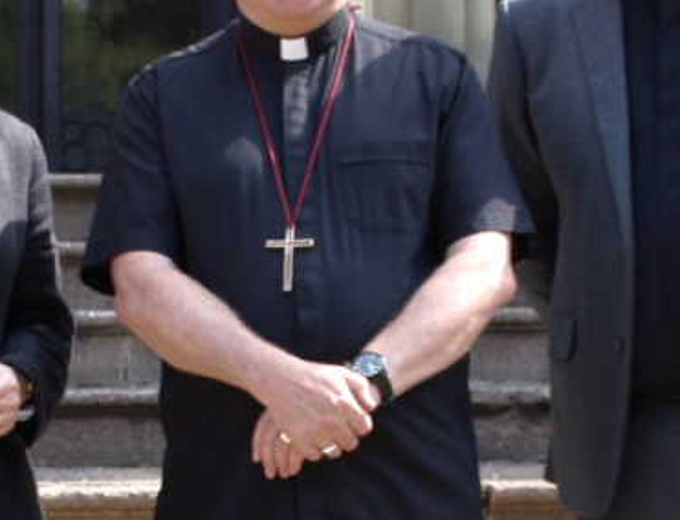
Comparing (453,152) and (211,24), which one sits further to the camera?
(211,24)

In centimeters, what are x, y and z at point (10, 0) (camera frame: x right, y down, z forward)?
(-131, -103, 624)

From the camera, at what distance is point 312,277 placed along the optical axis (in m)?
2.41

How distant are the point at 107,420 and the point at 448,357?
202 cm

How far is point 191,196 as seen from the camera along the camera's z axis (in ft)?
8.12

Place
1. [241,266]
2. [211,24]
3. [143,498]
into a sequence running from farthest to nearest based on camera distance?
[211,24]
[143,498]
[241,266]

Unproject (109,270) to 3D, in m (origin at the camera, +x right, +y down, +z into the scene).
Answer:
(-0.37, 0.02, 2.55)

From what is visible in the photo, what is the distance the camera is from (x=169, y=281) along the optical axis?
7.86ft

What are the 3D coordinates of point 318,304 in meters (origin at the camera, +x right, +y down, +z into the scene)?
(-0.03, 0.07, 2.40)

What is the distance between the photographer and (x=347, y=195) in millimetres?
2439

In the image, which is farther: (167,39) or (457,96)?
(167,39)

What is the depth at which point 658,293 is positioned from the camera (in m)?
2.53

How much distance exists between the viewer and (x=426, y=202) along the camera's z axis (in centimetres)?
247

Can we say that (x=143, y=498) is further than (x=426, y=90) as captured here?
Yes

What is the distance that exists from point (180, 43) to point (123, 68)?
255mm

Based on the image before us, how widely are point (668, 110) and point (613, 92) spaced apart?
92mm

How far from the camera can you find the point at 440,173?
249 cm

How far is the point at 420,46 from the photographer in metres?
2.57

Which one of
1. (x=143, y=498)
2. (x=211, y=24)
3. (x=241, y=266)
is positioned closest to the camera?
(x=241, y=266)

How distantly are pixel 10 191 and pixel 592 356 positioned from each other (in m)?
0.97

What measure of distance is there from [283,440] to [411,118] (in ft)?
1.79

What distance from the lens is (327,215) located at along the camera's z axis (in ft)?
7.98

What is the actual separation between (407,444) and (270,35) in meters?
0.69
